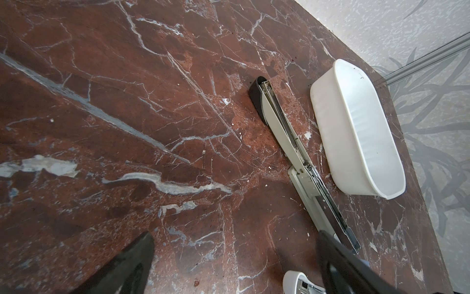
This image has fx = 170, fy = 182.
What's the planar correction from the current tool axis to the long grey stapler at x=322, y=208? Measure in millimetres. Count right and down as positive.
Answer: +134, +101
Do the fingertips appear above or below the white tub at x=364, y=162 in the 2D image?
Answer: below
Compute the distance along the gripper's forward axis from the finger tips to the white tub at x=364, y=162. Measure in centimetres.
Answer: 15.2
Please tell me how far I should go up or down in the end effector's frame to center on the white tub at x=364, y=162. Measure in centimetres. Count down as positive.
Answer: +4.7
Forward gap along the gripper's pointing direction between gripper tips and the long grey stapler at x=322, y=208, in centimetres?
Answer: 11.8
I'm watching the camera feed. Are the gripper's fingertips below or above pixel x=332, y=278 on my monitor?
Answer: above
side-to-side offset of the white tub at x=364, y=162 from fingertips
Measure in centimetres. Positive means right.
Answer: +20.3
